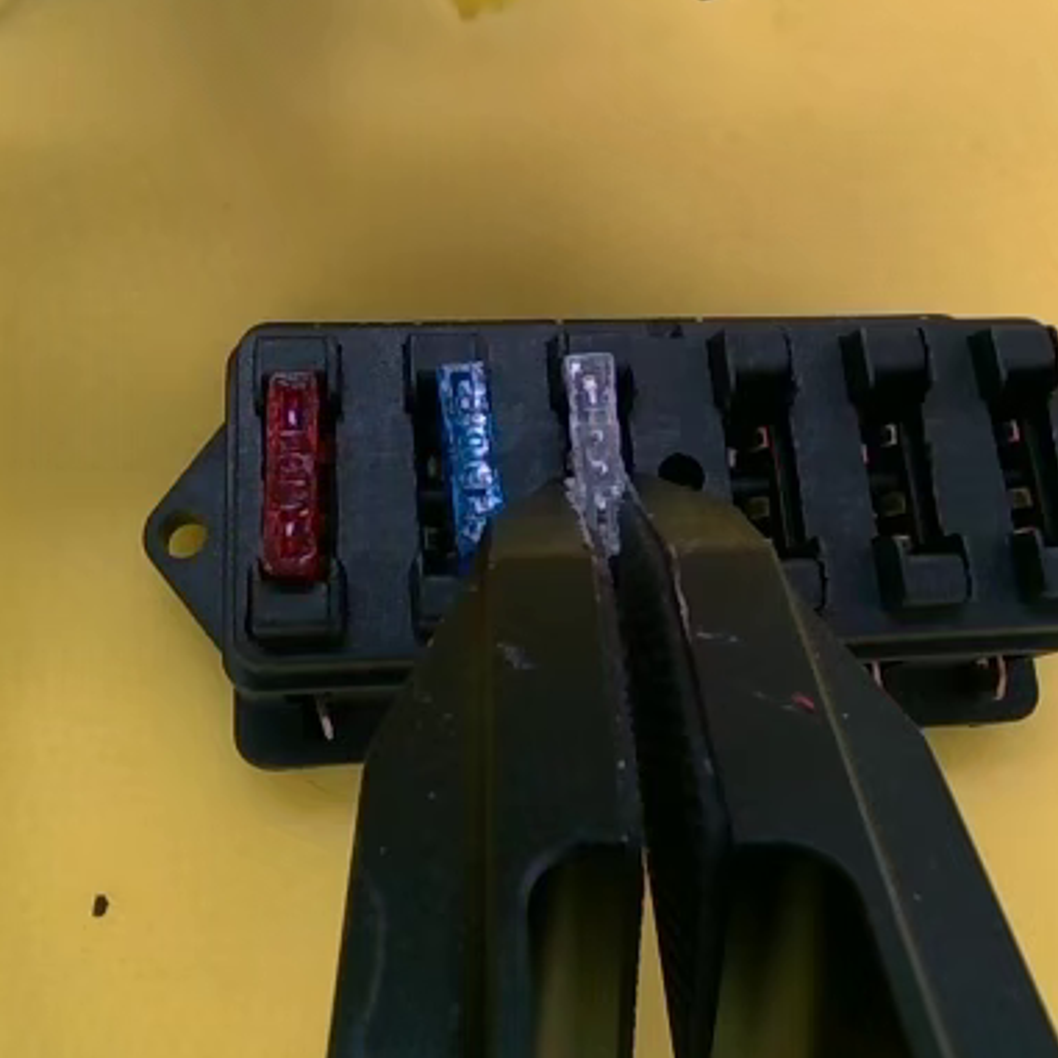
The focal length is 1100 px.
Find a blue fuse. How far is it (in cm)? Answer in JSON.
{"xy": [467, 437], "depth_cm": 10.8}
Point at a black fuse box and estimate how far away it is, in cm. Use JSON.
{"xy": [895, 451], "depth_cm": 11.9}
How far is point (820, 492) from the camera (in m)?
0.114
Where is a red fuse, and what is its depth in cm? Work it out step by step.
Position in the image: (295, 398)
Opposite edges: (292, 373), (292, 581)
Size in the image = 581 - 373 = 208 px
Physical size ≈ 2.1 cm
Distance = focal length × physical size / size in the image = 1100 × 2.1 / 208 = 11.1 cm
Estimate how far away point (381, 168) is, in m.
0.141
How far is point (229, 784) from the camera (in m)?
0.117
